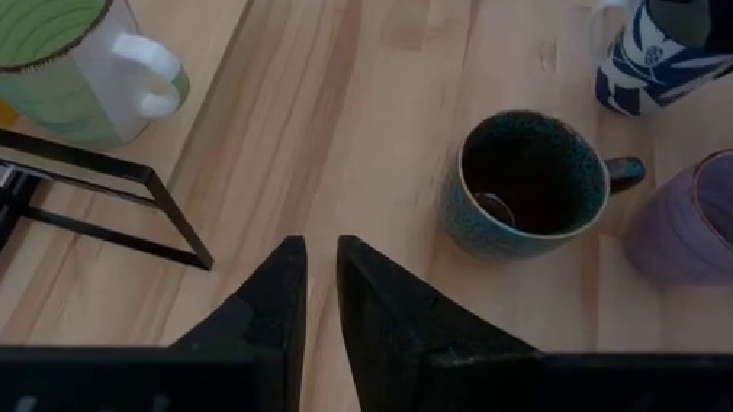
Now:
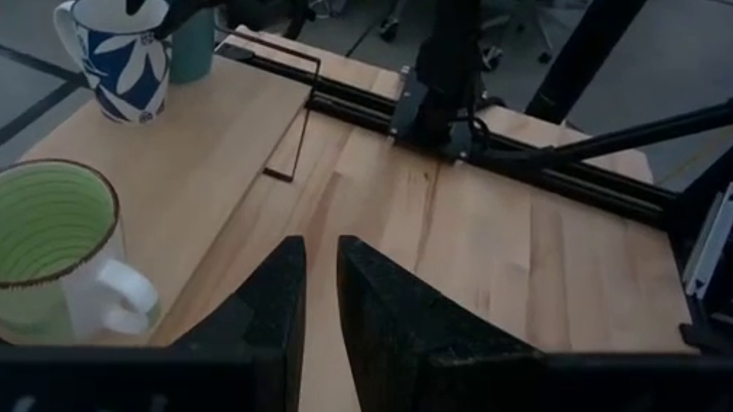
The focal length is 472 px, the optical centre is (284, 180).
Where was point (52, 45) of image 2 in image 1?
out of view
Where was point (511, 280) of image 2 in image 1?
[582, 26]
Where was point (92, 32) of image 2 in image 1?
out of view
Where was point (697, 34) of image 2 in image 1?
out of view
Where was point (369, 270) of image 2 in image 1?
on the gripper
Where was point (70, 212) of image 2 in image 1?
[71, 0]
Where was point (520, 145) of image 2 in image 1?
out of view
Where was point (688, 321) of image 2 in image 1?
out of view
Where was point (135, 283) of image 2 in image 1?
[153, 52]
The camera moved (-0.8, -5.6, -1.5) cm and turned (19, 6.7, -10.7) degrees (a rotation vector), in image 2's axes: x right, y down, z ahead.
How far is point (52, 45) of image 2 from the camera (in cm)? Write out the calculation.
Same point in image 1: out of view, so can't triangulate
Estimated depth ≈ 223.1 cm
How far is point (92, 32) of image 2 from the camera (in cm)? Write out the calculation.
Same point in image 1: out of view, so can't triangulate
Estimated depth ≈ 38.1 cm
